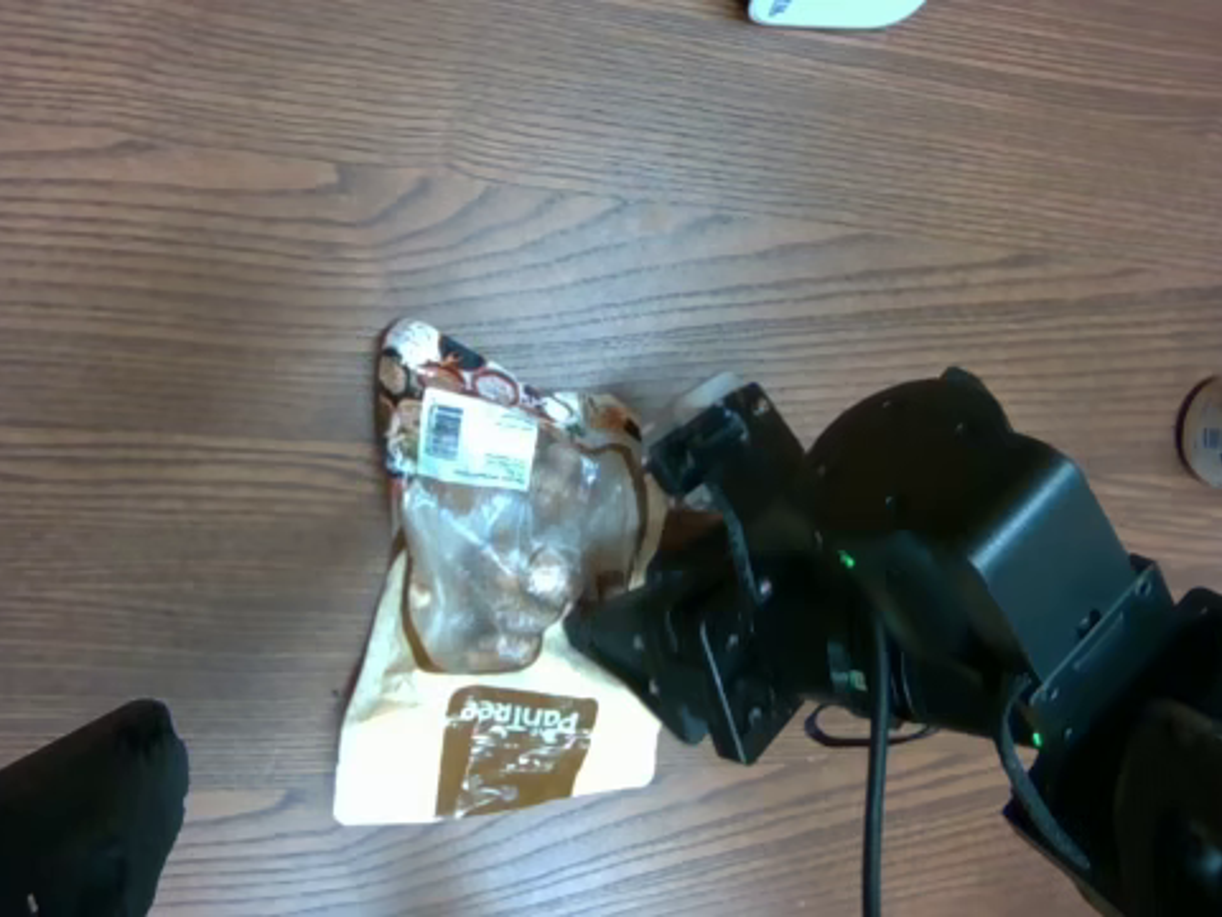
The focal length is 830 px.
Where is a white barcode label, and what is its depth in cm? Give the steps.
Pixel: (479, 434)
Endpoints: (422, 431), (534, 453)
Span in the image = sqrt((534 - 422)**2 + (453 - 431)**2) = 114 px
True span ~ 5.1 cm
Distance = focal length * true span / span in the image = 830 * 5.1 / 114 = 37.1 cm
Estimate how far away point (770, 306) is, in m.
0.42
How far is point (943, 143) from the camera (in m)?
0.44
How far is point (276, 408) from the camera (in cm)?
36.6
